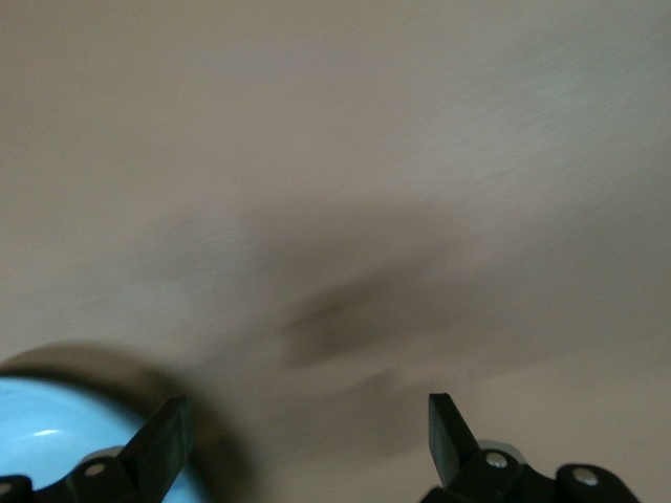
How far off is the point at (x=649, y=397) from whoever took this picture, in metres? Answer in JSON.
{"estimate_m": 0.169}
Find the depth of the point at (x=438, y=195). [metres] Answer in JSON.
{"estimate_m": 0.169}
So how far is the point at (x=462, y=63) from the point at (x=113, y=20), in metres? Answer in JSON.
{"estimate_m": 0.150}
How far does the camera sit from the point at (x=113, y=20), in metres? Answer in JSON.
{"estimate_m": 0.175}
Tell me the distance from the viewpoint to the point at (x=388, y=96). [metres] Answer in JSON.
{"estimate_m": 0.166}
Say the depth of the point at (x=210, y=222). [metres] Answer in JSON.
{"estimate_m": 0.182}
